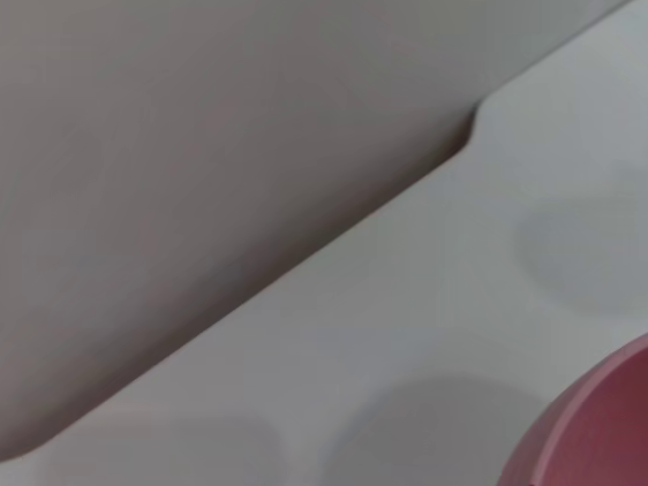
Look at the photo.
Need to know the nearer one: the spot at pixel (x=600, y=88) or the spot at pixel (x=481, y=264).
spot at pixel (x=481, y=264)

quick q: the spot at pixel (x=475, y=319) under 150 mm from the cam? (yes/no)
no

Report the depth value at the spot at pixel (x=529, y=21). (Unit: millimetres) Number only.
463

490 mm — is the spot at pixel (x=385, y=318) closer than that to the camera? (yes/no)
yes

